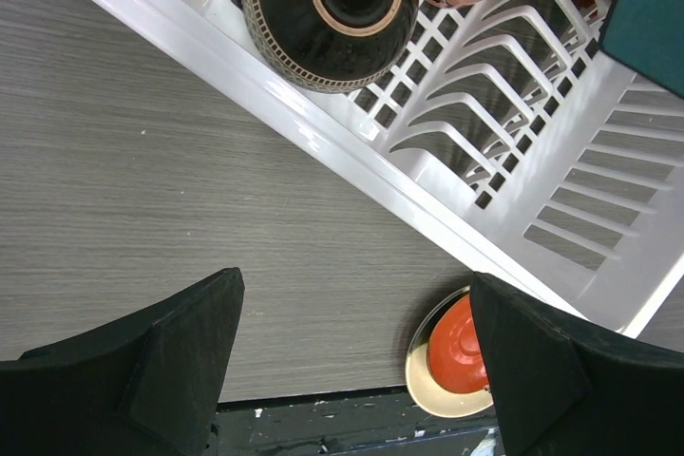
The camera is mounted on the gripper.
Operator: The gripper needs to line up with the dish rack located at (573, 180); what side-to-side move does that take, in m?
Robot: Close to 0.186 m right.
Operator: What's the forward offset of the dish rack located at (573, 180) from the fingertips along the tool axis, in m?
Robot: Around 0.176 m forward.
